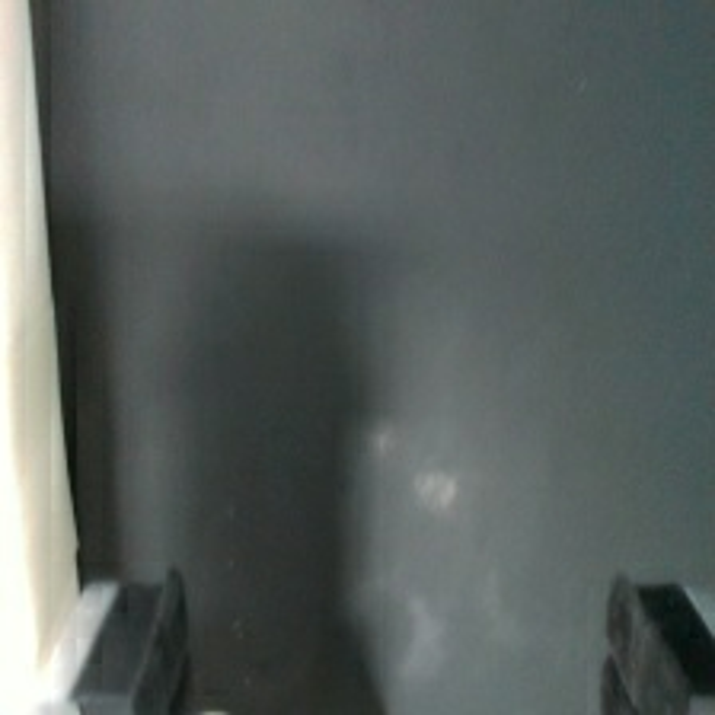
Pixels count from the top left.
### camera to the surface at 432,365 longer than camera to the surface at 75,129?
[1] No
[2] Yes
[2] Yes

### Check if the surface at 180,62 is closer to camera than the surface at 126,541.
[1] No
[2] Yes
[2] Yes

### Camera-to-surface at 177,304 range?
[1] 22.4 centimeters
[2] 15.1 centimeters
[2] 15.1 centimeters

### The surface at 560,333 — depth?
[1] 16.6 centimeters
[2] 9.8 centimeters
[1] 16.6 centimeters

### From this vantage point, how far off is the surface at 416,228?
[1] 22.9 centimeters
[2] 6.8 centimeters
[3] 10.2 centimeters
[4] 15.3 centimeters
[4] 15.3 centimeters

### need distance the surface at 432,365 to the surface at 75,129
[1] 20.3 centimeters
[2] 11.0 centimeters
[2] 11.0 centimeters

